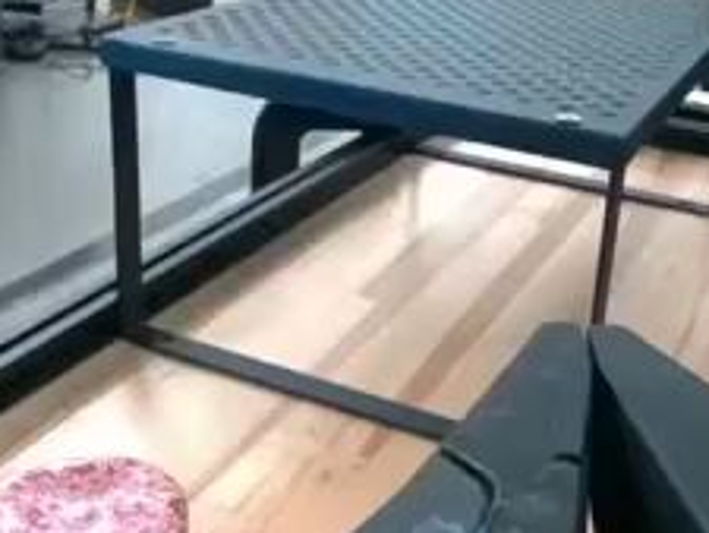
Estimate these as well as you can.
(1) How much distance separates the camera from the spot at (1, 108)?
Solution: Approximately 3163 millimetres
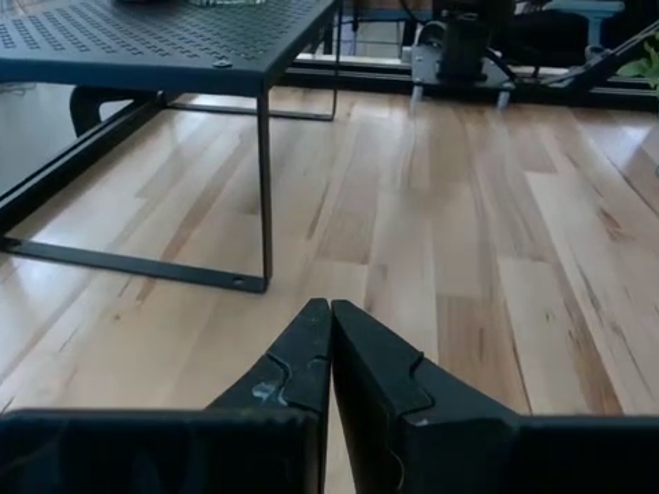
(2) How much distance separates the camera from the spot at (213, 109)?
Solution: Approximately 547 millimetres
